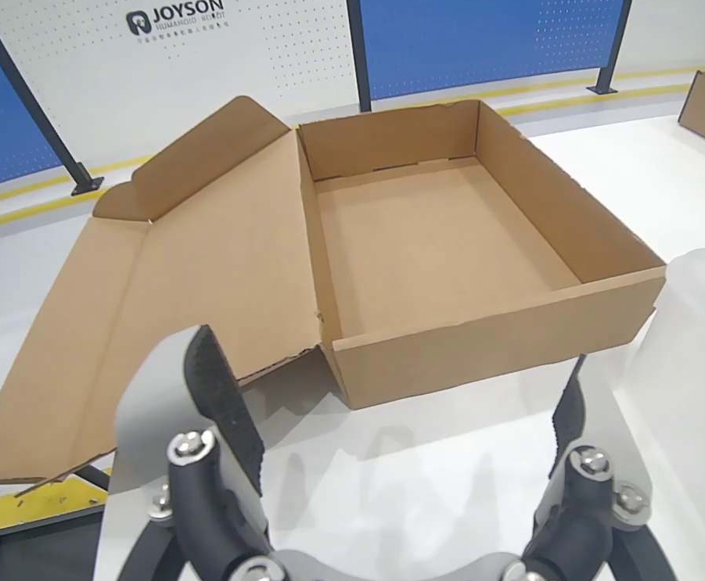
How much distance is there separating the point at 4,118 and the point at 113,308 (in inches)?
73.33

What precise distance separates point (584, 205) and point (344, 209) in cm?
23.8

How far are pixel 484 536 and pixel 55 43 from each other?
6.990 feet

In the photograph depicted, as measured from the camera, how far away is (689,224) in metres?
0.349

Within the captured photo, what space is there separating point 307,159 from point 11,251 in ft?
5.173

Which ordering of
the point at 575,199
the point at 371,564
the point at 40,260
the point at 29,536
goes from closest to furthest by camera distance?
the point at 371,564
the point at 575,199
the point at 29,536
the point at 40,260

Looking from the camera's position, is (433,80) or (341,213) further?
(433,80)

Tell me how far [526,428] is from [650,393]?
0.076 m

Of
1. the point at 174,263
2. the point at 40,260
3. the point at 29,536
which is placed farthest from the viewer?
the point at 40,260

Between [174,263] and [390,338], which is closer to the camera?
[390,338]

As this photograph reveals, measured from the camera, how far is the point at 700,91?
46.2cm

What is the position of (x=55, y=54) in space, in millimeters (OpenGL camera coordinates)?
(-1179, 938, -1542)

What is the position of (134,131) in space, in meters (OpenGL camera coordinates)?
(-0.970, 0.705, -1.759)

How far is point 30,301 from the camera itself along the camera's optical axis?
3.854ft

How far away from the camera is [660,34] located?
206.9 cm

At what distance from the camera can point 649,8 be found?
1965 millimetres

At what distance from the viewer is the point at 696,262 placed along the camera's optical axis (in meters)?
0.172

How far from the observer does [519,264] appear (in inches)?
13.17

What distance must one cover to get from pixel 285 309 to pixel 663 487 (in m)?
0.246

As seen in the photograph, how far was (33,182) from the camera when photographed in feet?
5.640

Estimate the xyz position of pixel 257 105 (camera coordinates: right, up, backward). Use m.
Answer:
(-0.099, 0.192, -0.415)

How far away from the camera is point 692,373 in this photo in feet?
0.554

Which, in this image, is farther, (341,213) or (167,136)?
(167,136)
